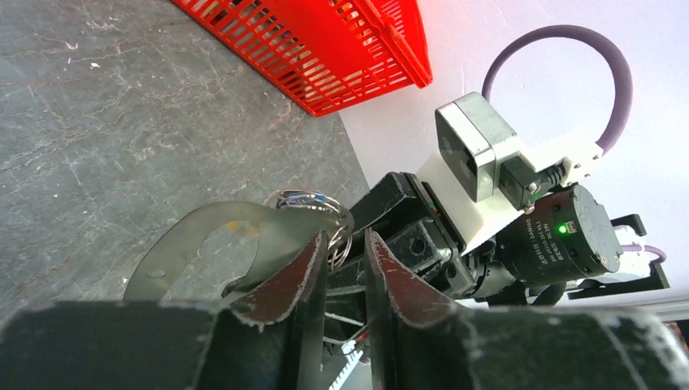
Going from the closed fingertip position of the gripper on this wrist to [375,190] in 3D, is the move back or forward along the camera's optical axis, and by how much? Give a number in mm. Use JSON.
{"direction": "forward", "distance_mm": 56}

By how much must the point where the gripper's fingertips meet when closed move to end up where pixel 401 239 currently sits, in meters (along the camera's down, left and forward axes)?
(0.005, -0.029, 0.038)

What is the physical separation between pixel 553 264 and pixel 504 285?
0.161 ft

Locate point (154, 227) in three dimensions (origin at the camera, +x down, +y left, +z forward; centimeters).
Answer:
(3.5, 20.9, 37.4)

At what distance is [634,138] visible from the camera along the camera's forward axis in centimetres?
62.5

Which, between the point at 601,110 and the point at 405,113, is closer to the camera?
the point at 601,110

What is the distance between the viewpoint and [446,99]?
75.1 centimetres

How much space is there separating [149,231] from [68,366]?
38.6 centimetres

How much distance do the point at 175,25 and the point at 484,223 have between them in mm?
502

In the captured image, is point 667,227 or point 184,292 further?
point 667,227

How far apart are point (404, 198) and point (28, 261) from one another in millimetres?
307

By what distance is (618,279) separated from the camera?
419mm

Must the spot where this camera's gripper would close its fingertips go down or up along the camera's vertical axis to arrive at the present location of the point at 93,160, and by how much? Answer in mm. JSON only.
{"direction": "up", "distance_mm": 54}

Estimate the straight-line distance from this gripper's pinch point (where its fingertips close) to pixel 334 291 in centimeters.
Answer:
5.2

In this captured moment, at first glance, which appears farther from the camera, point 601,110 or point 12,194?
point 601,110

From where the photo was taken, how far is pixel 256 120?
562mm

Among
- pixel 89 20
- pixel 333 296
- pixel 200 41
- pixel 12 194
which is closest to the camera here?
pixel 333 296

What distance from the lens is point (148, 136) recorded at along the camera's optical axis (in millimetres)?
400

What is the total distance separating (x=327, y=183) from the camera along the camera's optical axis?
67.4cm

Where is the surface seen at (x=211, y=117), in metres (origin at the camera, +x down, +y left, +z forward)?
(-0.109, 0.193, 0.487)

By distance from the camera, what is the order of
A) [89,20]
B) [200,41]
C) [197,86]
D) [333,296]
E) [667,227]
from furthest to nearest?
[667,227] → [200,41] → [197,86] → [89,20] → [333,296]

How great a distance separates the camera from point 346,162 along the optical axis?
2.513 ft

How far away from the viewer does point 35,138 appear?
0.310 meters

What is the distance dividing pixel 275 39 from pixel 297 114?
6.19 inches

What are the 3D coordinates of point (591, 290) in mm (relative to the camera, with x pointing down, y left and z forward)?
(124, -315, 453)

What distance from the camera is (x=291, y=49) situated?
548 millimetres

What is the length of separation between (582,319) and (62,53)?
473 millimetres
